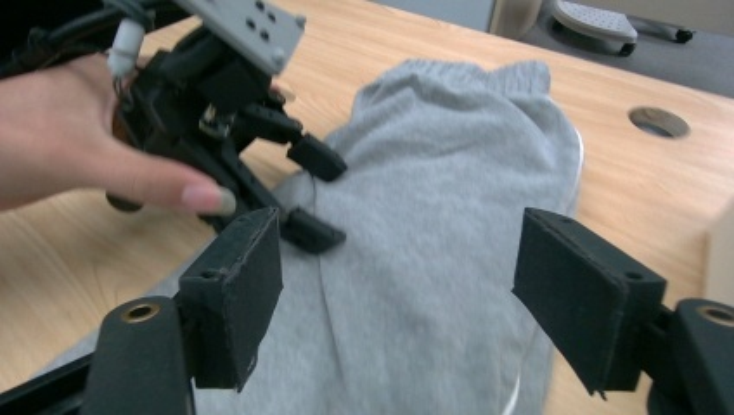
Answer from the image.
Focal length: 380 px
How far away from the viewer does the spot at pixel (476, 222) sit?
Somewhere near 9.3 in.
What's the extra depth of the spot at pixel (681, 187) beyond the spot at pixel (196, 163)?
About 4.1 in further away.
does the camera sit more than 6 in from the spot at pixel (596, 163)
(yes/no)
Yes
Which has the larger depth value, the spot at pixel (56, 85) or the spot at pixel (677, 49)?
The spot at pixel (677, 49) is the farther one.
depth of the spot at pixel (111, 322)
Estimated at 2.4 in.
